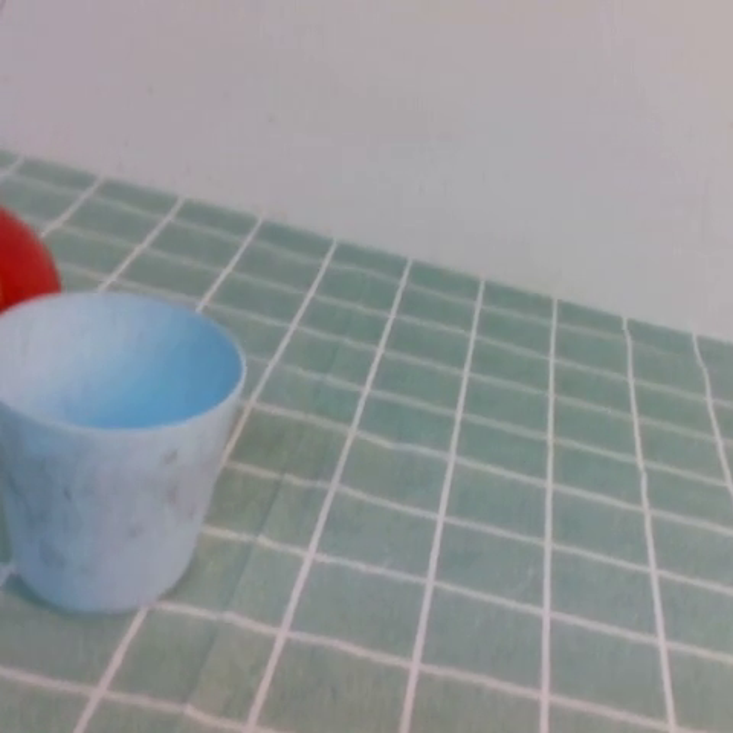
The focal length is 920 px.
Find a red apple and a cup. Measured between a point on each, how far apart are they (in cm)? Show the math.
Red apple: at (28, 274), depth ≈ 36.7 cm
Cup: at (119, 382), depth ≈ 33.6 cm
Difference across the image ≈ 6.4 cm
Depth difference = 36.7 − 33.6 = 3.1 cm
Straight-line distance = √(difference across the image² + depth difference²) = √(6.4² + 3.1²) = 7.1 cm
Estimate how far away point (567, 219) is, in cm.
58.8
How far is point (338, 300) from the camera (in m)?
0.544
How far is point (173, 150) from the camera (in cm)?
58.3
